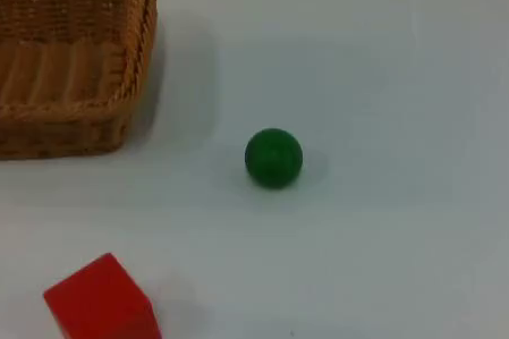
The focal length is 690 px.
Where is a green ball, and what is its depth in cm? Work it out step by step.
Position in the image: (272, 157)
Edges: (274, 128), (274, 188)
Apparent span = 188 - 128 = 60 px
True span ≈ 4.5 cm
Depth = focal length · true span / apparent span = 690 · 4.5 / 60 = 51.8 cm
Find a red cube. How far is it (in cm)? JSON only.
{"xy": [102, 315], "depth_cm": 40.4}
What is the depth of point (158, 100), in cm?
59.8
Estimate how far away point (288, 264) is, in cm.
48.4
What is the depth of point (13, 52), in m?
0.615
